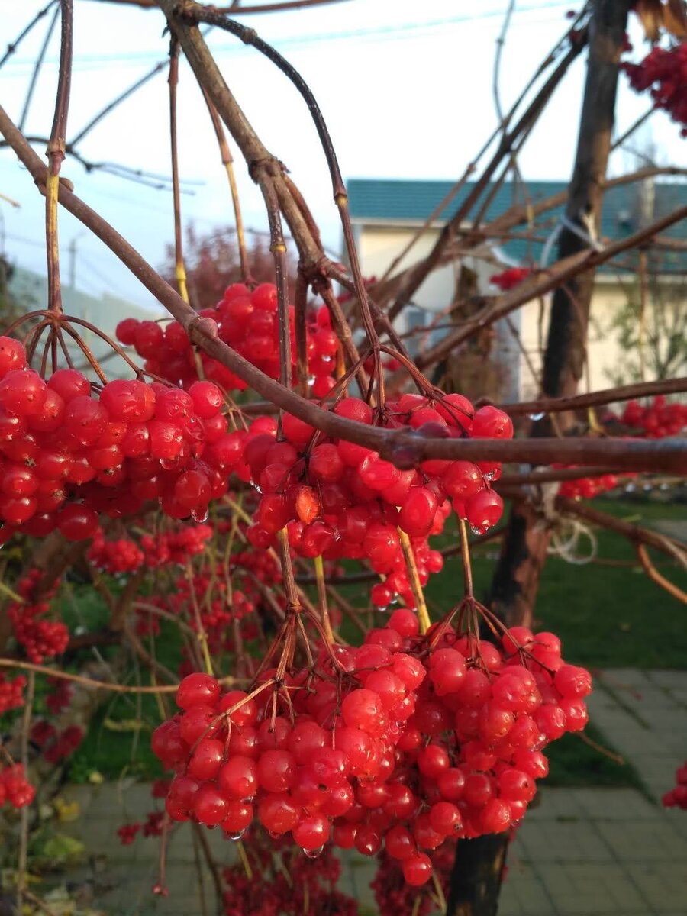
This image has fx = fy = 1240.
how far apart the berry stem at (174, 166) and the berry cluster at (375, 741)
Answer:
approx. 6 inches
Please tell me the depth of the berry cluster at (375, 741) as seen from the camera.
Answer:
approx. 12 inches
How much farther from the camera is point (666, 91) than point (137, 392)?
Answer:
approx. 5 inches
